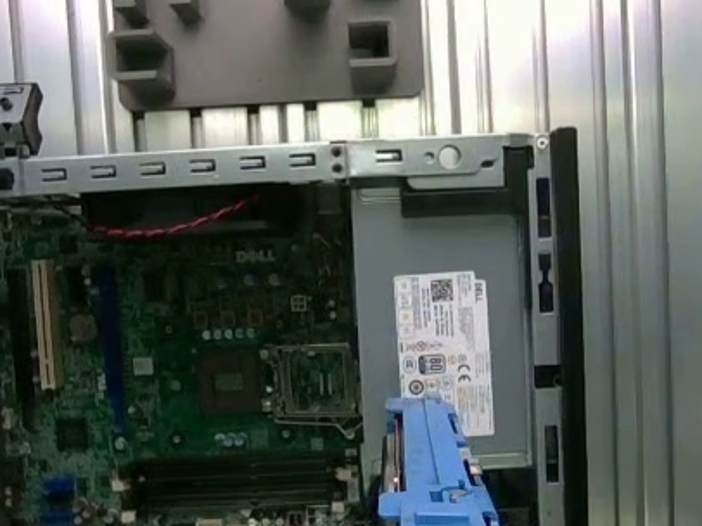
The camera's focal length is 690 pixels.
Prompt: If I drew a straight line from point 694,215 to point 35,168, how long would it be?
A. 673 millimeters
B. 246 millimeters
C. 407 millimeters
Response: C. 407 millimeters

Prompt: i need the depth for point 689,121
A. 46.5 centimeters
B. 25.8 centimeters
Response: A. 46.5 centimeters

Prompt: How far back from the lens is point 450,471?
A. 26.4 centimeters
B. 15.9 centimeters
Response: B. 15.9 centimeters

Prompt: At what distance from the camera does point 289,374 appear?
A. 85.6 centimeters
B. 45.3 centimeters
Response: B. 45.3 centimeters

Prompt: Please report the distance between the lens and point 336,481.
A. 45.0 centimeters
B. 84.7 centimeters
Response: A. 45.0 centimeters

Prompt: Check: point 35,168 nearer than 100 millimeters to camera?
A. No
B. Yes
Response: A. No

